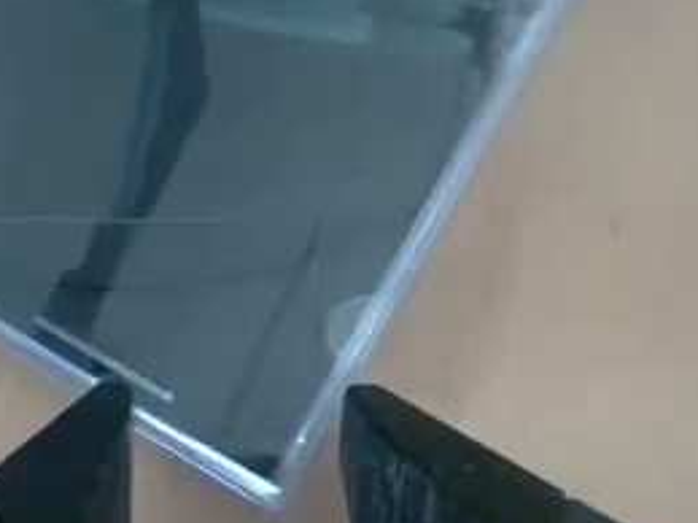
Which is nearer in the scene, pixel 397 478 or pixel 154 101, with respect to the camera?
pixel 397 478

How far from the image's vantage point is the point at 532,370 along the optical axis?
4.99 inches

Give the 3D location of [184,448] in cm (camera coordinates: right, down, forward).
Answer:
(-2.2, 2.5, 11.7)

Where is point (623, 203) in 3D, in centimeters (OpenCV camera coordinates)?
(3.8, -0.8, 13.8)

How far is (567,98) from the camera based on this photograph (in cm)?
14.3

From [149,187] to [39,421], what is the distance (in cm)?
3.9

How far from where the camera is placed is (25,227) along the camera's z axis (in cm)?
12.4

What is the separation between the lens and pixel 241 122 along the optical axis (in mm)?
136

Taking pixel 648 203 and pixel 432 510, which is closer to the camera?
pixel 432 510

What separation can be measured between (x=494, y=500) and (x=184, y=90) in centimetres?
8.3

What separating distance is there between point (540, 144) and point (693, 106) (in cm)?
2.4

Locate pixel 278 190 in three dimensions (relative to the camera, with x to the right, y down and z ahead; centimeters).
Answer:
(-1.1, -1.1, 13.3)

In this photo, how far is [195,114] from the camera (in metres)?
0.135

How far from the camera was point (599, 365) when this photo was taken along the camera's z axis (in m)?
0.129

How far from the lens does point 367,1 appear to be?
146 millimetres

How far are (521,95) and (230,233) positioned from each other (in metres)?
0.049

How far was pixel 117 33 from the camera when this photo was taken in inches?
5.40

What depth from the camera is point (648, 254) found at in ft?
0.444

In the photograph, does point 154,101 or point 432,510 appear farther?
point 154,101
